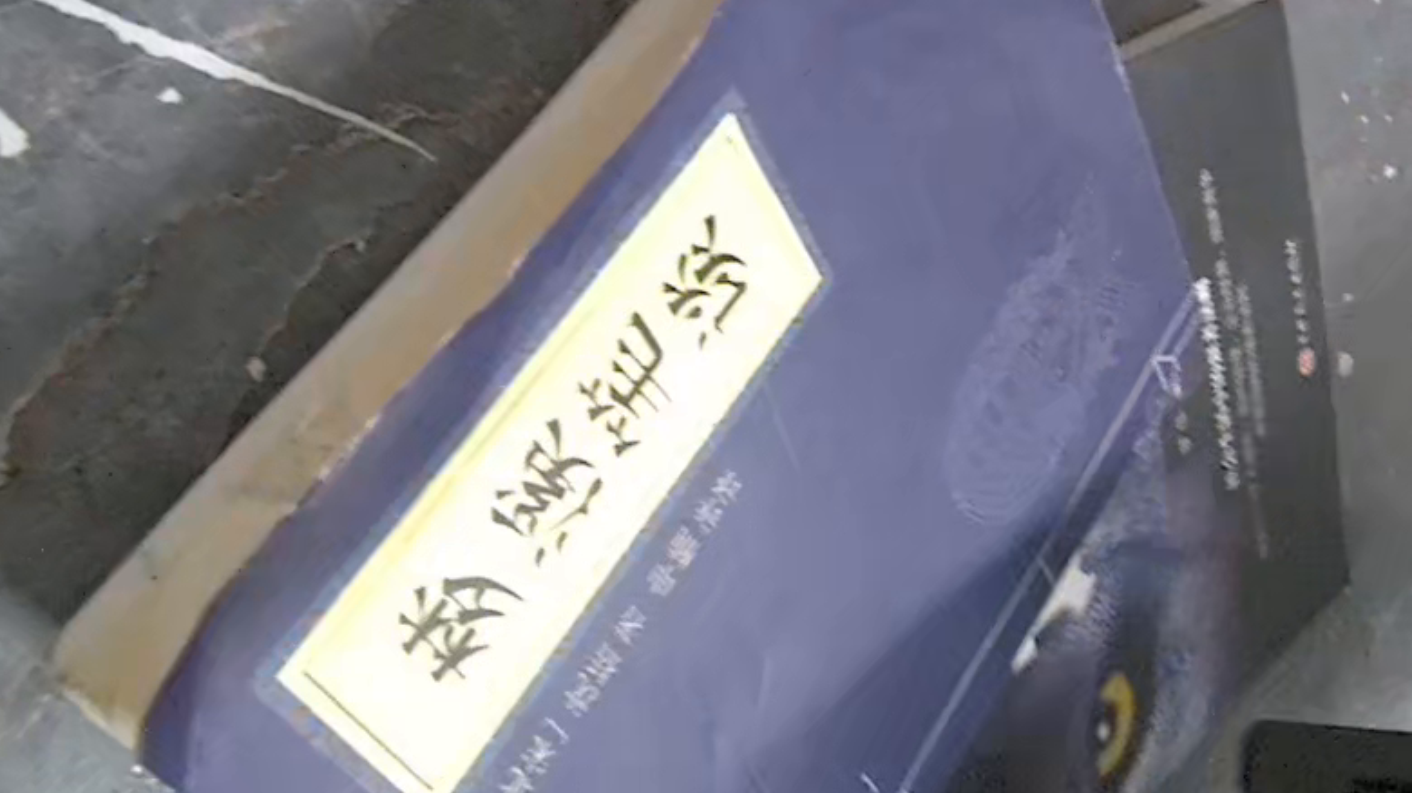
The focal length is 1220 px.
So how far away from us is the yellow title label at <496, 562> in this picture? 15.6 cm
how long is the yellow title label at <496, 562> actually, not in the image 9.0 cm
